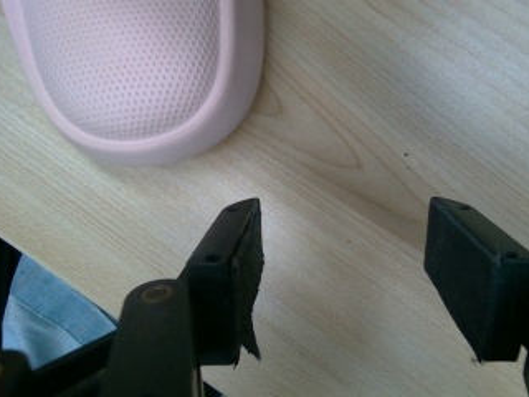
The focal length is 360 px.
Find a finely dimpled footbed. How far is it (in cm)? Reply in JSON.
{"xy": [126, 53], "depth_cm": 11.7}
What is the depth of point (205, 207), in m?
0.155
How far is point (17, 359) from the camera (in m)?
0.056
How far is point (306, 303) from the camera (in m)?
0.157
